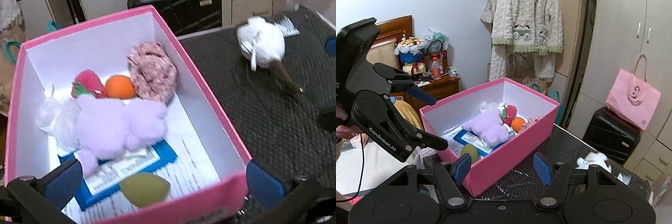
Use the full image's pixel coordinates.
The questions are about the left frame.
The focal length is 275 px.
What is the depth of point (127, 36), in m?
0.407
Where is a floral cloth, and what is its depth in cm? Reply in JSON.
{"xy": [152, 69], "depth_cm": 35.8}
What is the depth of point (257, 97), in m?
0.389
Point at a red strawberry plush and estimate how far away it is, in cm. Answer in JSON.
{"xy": [86, 84], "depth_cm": 37.0}
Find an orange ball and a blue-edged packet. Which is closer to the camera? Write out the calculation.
Orange ball: pixel (120, 87), depth ≈ 37.8 cm
Blue-edged packet: pixel (121, 169), depth ≈ 30.8 cm
Compare the depths: 30.8 < 37.8
Answer: blue-edged packet
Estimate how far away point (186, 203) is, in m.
0.192
